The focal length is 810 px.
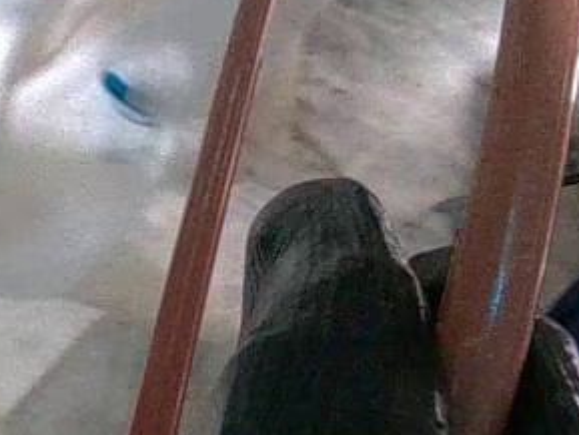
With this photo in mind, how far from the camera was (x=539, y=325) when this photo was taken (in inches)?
2.70

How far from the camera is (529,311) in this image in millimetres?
64

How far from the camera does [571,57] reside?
6.5cm

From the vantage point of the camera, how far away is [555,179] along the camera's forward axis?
0.07m

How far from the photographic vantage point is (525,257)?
63 millimetres

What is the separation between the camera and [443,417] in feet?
0.19

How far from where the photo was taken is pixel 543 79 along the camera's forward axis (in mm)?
64
